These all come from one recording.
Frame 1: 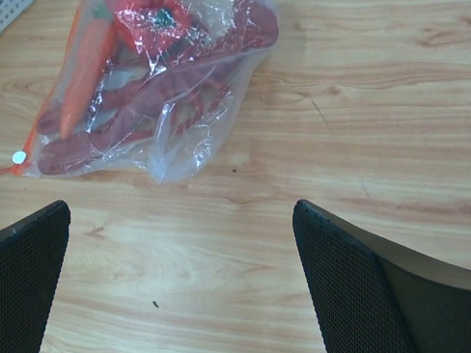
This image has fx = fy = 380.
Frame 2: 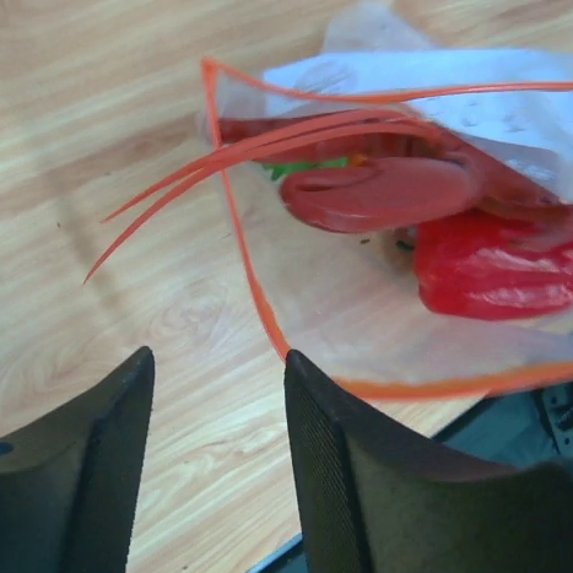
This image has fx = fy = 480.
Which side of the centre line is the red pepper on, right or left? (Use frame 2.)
right
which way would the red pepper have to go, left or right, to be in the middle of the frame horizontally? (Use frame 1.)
right
